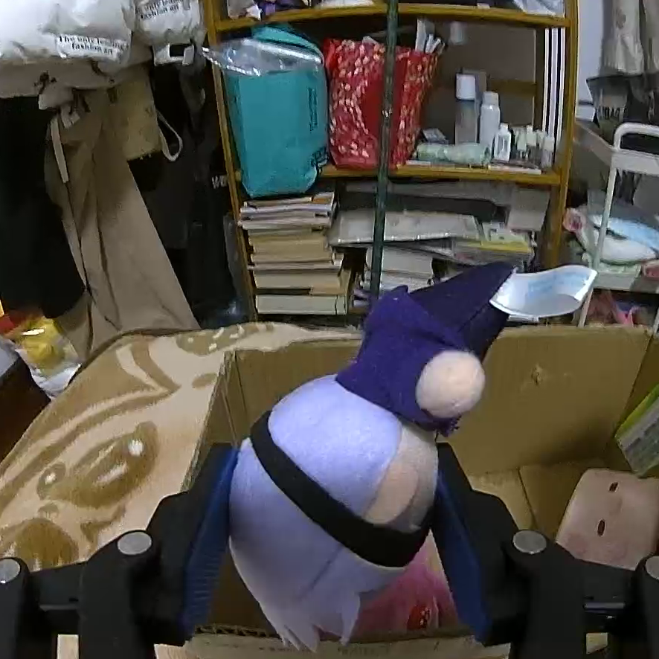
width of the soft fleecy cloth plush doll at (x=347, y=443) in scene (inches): 1.6
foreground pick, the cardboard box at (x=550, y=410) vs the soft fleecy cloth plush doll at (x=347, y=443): soft fleecy cloth plush doll
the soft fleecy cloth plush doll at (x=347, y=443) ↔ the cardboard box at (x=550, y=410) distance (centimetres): 20.6
